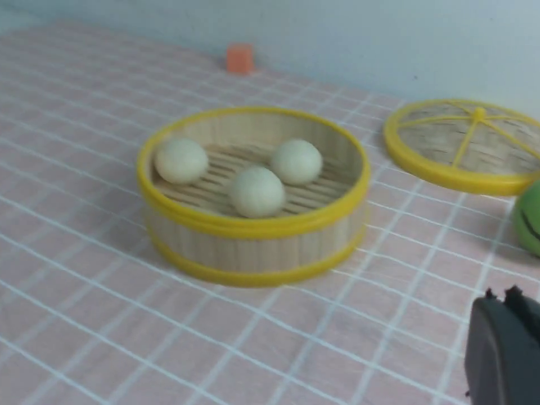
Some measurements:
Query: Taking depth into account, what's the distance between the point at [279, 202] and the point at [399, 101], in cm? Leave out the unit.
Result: 40
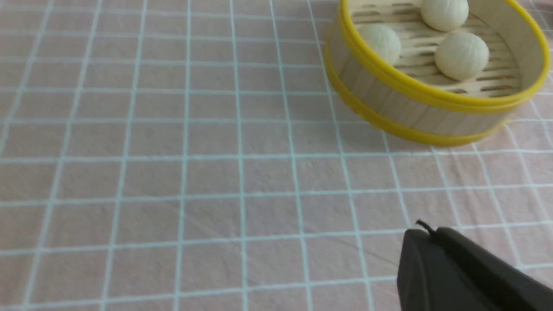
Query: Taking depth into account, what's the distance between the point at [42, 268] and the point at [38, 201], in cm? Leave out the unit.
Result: 5
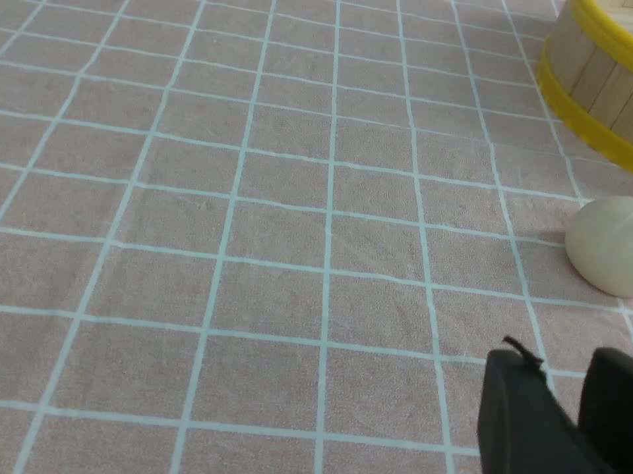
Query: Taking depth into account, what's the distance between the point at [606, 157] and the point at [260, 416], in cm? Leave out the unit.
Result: 29
